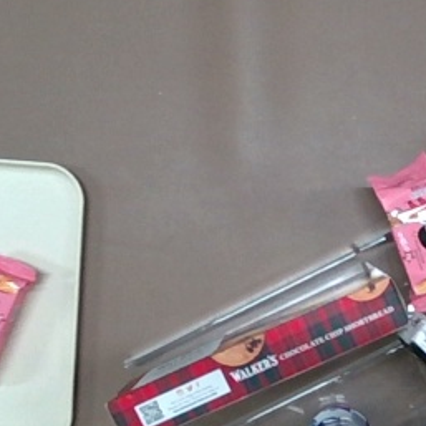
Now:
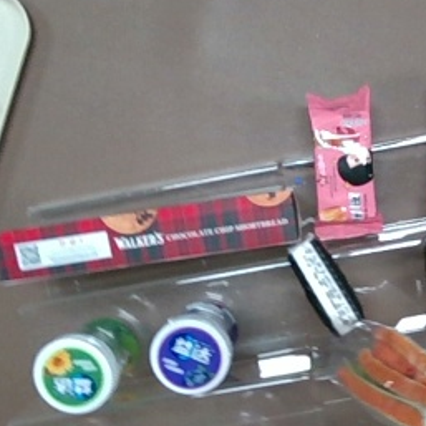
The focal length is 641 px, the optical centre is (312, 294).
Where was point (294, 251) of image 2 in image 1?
[413, 337]
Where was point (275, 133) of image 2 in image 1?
[340, 220]
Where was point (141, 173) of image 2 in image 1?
[222, 295]
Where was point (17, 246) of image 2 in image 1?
[137, 407]
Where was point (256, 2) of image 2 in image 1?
[287, 103]
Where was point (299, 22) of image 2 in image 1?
[333, 110]
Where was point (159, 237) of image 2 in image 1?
[273, 359]
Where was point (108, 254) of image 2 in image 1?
[227, 390]
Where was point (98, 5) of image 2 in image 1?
[139, 150]
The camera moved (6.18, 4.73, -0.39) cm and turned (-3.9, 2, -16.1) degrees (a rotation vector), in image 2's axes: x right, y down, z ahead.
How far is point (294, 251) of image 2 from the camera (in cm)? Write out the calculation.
In image 1: (413, 337)
Lens distortion: small
Without the rotation = (413, 337) rotated by (3.9, -2, 16.1) degrees = (380, 317)
Disparity in x = 380 - 294 = 86 px
Pixels from centre = 380 - 312 = 68 px
Depth = (focal length * move right - pixels from centre * move ahead) / disparity = (641 * 6.18 - 68 * (-0.39)) / 86 = (3961.38 - (-26.52)) / 86 = 3987.9 / 86 = 46.4 cm
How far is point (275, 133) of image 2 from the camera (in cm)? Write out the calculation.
In image 1: (340, 220)
Lens distortion: small
Without the rotation = (340, 220) rotated by (3.9, -2, 16.1) degrees = (344, 184)
Disparity in x = 344 - 275 = 69 px
Pixels from centre = 344 - 312 = 32 px
Depth = (focal length * move right - pixels from centre * move ahead) / disparity = (641 * 6.18 - 32 * (-0.39)) / 69 = (3961.38 - (-12.48)) / 69 = 3973.86 / 69 = 57.6 cm
